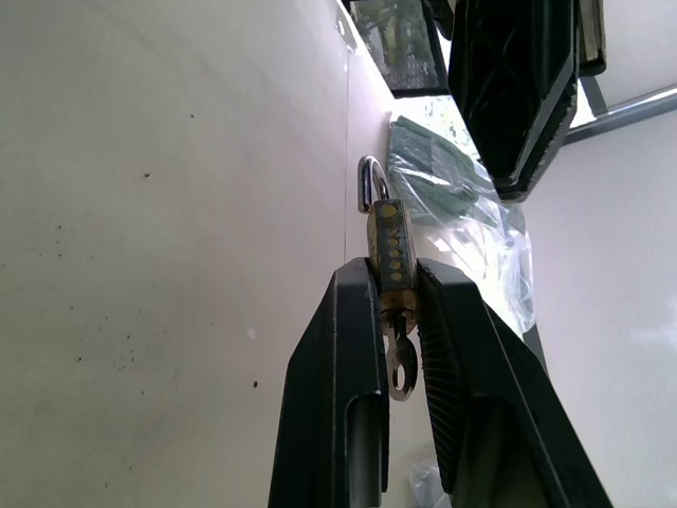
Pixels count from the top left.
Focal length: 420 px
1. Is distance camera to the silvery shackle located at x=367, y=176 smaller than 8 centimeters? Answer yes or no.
no
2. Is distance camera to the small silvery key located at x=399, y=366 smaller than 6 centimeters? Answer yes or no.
no
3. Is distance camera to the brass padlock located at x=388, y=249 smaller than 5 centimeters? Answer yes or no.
no
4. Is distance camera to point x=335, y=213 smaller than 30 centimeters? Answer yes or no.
no
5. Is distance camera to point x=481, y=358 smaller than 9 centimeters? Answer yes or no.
yes
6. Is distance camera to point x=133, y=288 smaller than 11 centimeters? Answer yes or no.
no
